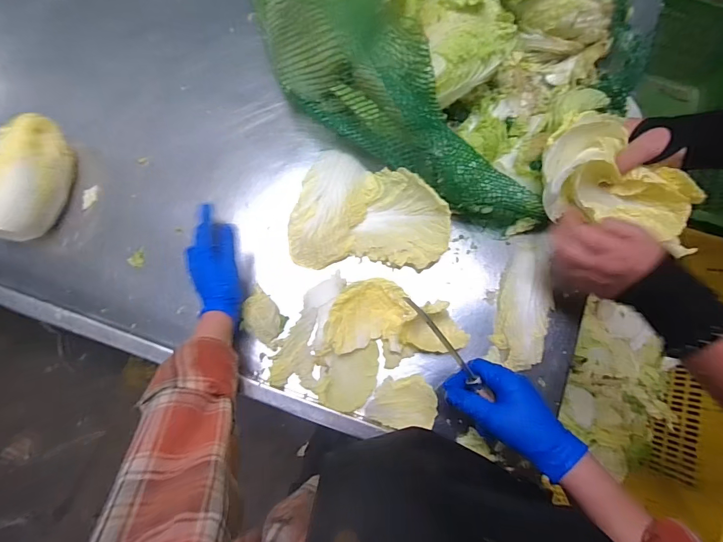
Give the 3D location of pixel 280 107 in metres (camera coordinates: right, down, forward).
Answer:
(-0.130, -0.263, 0.641)

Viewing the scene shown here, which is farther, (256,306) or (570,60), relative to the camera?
(570,60)

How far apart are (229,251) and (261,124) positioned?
23.5cm

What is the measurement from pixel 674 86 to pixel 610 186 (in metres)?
0.99

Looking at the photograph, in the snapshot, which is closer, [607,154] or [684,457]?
[607,154]

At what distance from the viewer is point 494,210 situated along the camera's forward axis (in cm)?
56.3

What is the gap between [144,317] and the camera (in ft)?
1.90

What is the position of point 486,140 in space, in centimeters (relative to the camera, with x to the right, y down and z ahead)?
(18.5, -19.3, 59.2)

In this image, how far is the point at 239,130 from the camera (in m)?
0.64

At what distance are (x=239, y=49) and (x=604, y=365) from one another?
949 millimetres

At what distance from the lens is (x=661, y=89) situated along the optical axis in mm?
1241

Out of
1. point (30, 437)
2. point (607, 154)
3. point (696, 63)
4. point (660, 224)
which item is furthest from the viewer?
point (30, 437)

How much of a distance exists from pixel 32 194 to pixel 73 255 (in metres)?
0.10

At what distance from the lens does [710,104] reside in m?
1.11

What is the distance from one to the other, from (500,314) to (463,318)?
0.05 meters

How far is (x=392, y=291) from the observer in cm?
54.4

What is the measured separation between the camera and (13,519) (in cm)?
118.4

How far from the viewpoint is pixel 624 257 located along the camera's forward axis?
0.42 metres

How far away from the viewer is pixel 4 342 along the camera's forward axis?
1.35 metres

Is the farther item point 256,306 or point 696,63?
point 696,63

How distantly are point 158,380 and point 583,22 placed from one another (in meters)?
0.72

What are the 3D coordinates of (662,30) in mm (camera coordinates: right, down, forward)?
(883, -704, 1169)

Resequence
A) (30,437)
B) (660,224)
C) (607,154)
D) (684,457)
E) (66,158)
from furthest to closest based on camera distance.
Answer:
(30,437), (684,457), (66,158), (660,224), (607,154)
